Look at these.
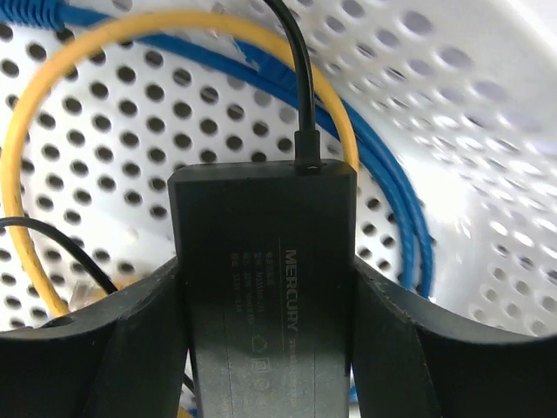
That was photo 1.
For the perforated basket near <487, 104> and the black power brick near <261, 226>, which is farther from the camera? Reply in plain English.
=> From the camera's viewpoint, the farther of the perforated basket near <487, 104> and the black power brick near <261, 226> is the black power brick.
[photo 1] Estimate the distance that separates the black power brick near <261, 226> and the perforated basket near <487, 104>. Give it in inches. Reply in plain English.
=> The 3D distance between the black power brick near <261, 226> and the perforated basket near <487, 104> comes to 2.7 inches.
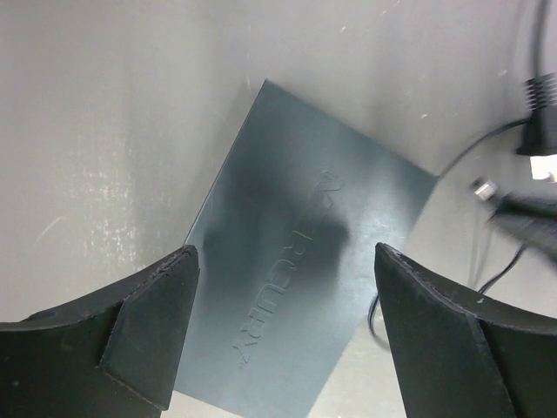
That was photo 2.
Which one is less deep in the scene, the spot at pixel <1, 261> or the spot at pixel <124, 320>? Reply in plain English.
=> Looking at the spot at pixel <1, 261> and the spot at pixel <124, 320>, the camera sits closer to the spot at pixel <124, 320>.
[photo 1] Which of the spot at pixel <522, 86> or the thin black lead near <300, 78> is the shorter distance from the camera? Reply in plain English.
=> Weighing the spot at pixel <522, 86> against the thin black lead near <300, 78> for camera distance, the nearer is the spot at pixel <522, 86>.
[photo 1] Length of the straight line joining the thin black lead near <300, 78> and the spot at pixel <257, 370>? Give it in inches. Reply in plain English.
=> Taking depth into account, the thin black lead near <300, 78> and the spot at pixel <257, 370> are 4.0 inches apart.
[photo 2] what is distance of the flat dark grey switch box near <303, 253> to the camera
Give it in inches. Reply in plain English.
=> The distance from the camera to the flat dark grey switch box near <303, 253> is 6.6 inches.
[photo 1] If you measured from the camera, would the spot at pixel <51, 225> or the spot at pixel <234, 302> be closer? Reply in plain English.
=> Of the spot at pixel <51, 225> and the spot at pixel <234, 302>, the shallower in depth is the spot at pixel <234, 302>.
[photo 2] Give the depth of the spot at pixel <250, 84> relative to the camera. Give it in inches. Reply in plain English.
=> Looking through the camera, the spot at pixel <250, 84> is about 7.0 inches away.
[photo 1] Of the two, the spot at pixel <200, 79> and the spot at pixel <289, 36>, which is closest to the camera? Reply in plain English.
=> Comparing how far the spot at pixel <200, 79> and the spot at pixel <289, 36> are from the camera, the nearer is the spot at pixel <289, 36>.
